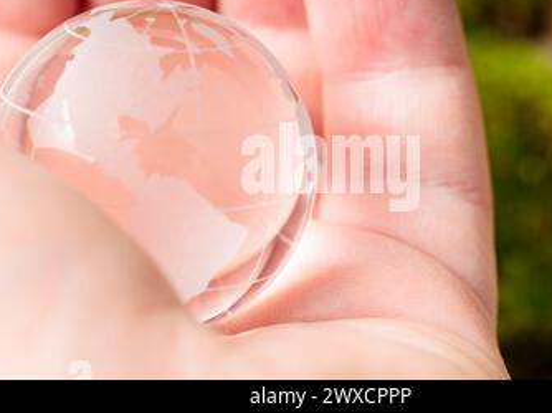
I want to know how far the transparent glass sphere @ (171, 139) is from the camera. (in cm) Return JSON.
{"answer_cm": 30.6}
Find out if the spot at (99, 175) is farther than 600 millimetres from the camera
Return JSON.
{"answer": false}
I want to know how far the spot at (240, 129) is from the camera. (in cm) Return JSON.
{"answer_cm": 31.2}
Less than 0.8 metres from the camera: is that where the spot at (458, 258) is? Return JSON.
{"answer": true}
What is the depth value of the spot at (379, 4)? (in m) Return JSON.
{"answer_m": 0.355}
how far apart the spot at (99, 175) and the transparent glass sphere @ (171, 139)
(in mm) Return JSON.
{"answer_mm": 12}
